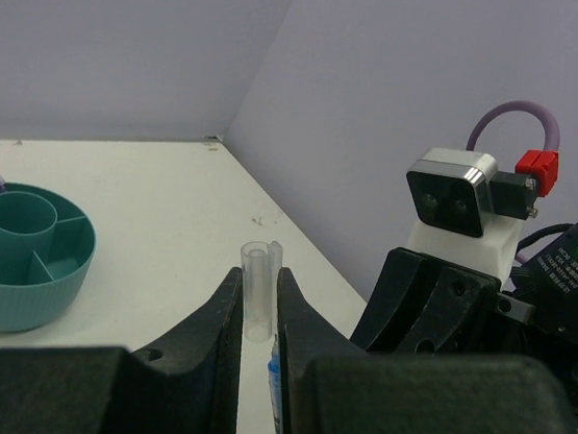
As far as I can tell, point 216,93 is 0.920 m from the camera.
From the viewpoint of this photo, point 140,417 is 0.043 m away.
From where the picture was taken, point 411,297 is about 0.215 m away.
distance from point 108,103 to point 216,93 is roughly 0.248 m
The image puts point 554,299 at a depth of 0.244 m.
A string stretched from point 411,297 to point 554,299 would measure 0.100 m.
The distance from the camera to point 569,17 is 0.606 m.
